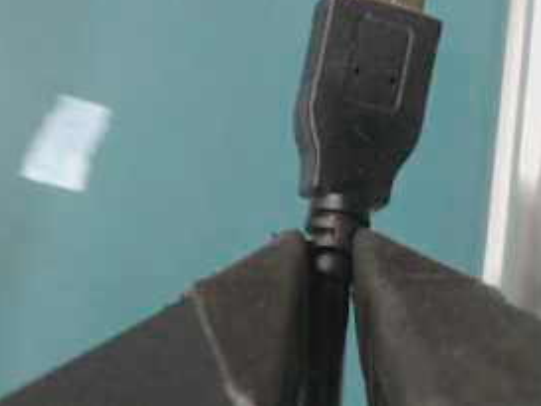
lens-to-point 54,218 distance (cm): 23.9
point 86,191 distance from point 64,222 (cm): 0.7
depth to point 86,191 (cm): 24.1
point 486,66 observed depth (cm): 25.3
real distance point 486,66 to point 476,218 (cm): 3.2
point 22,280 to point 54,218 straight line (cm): 1.3
